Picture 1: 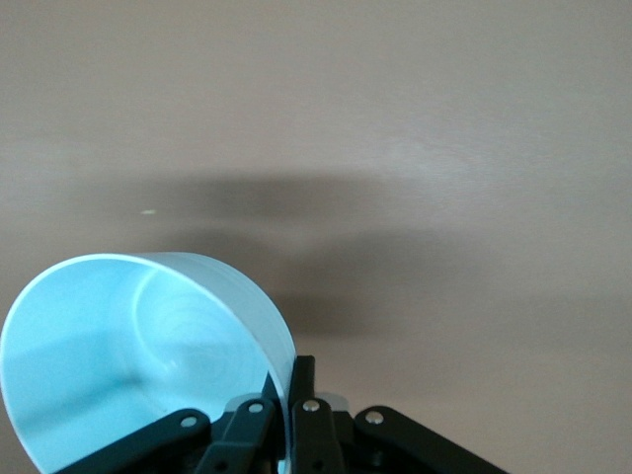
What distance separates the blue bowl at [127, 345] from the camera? 6.9 inches
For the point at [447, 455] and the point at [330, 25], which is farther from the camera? the point at [330, 25]
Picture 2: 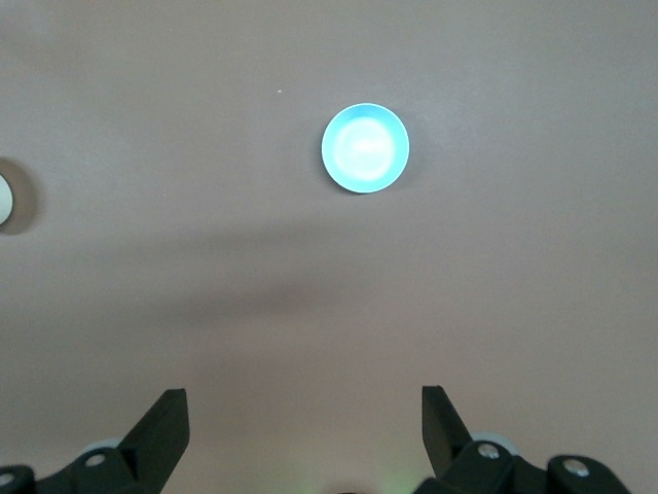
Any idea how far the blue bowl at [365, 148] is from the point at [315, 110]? 3.6 inches
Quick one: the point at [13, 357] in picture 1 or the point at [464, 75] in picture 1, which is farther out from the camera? the point at [464, 75] in picture 1
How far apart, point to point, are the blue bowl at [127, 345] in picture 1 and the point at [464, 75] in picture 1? 9.6 inches
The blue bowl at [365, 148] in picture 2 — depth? 23.0 inches
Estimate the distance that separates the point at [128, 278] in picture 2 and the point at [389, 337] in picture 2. 17.1 inches
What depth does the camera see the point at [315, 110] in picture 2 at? 22.8 inches
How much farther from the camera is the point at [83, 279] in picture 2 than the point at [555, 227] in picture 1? 15.8 inches
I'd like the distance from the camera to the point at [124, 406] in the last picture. 27.0 inches
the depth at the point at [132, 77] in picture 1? 10.1 inches
